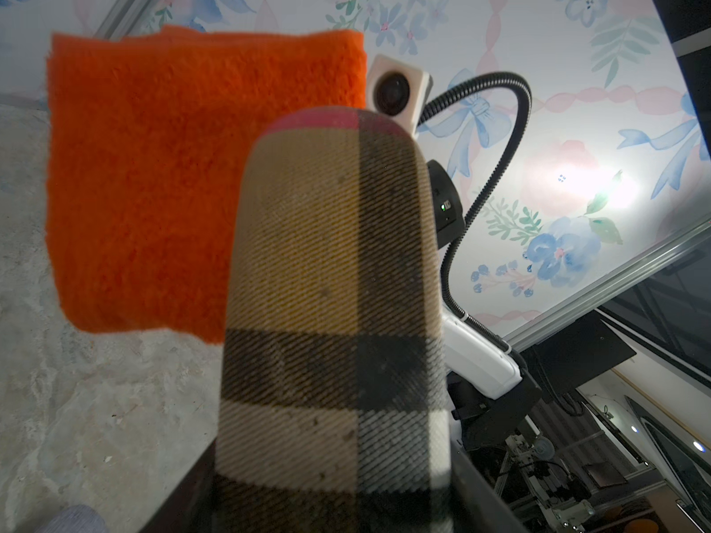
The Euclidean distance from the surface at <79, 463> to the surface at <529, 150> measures 83.4 cm.
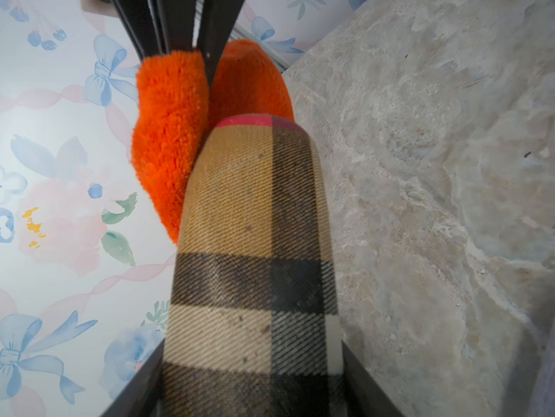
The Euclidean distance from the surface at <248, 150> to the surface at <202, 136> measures 2.2 cm.
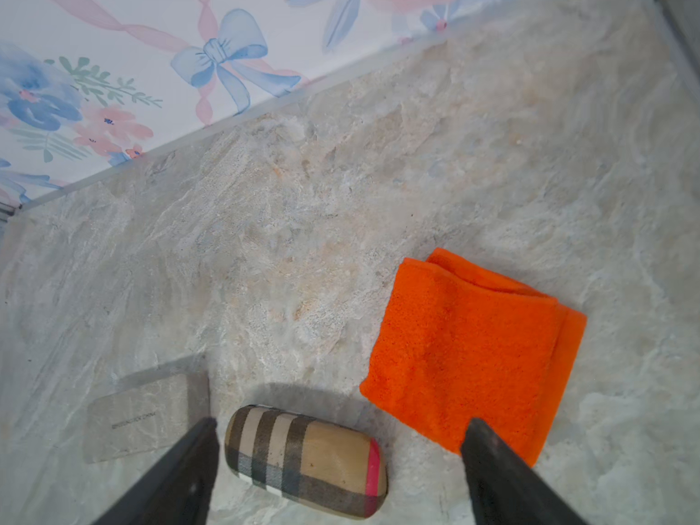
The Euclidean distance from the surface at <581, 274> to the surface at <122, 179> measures 68.7 cm.
